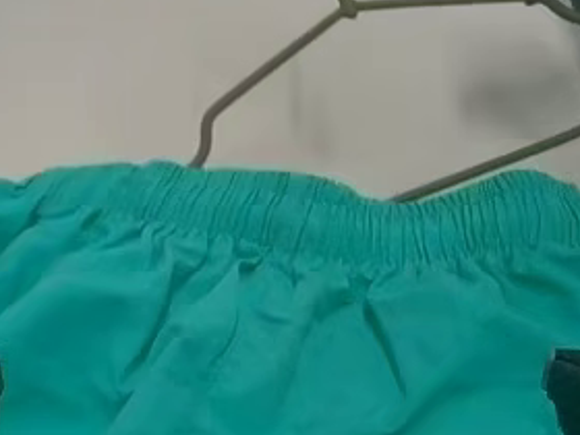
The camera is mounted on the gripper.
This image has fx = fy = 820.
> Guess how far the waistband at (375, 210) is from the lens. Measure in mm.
around 253 millimeters
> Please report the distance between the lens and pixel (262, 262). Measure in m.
around 0.25 meters
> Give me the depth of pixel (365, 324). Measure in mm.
around 225 millimeters
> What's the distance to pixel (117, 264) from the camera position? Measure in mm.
around 251 millimeters
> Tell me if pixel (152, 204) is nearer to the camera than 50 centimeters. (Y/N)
Y
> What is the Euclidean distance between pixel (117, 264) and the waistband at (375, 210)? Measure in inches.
around 3 inches
